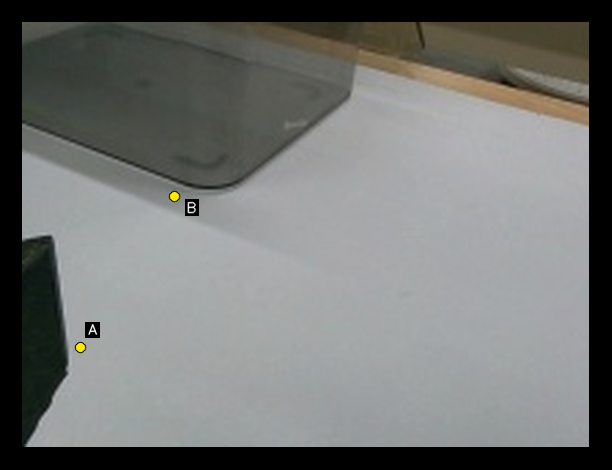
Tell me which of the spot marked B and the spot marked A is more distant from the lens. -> The spot marked B
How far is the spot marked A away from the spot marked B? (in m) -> 0.095 m
